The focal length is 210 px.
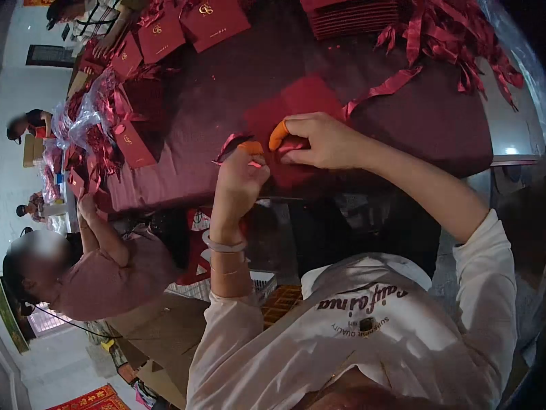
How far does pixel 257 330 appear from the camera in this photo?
27.1 centimetres

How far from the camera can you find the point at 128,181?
0.530 metres

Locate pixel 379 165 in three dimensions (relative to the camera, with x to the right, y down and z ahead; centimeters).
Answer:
(13.5, -5.0, 23.6)

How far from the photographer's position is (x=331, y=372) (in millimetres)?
161

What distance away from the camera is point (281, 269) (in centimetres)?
126.5

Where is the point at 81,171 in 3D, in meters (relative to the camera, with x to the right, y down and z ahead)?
(-0.990, -0.186, 0.737)

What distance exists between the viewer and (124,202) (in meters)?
0.554

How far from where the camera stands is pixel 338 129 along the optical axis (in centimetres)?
23.4

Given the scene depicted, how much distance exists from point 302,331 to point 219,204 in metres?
0.194

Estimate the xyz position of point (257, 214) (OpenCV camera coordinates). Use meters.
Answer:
(-0.088, 0.056, 1.200)

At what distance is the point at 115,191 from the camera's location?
578mm

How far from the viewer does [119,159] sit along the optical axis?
1.737ft

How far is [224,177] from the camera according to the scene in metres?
0.257
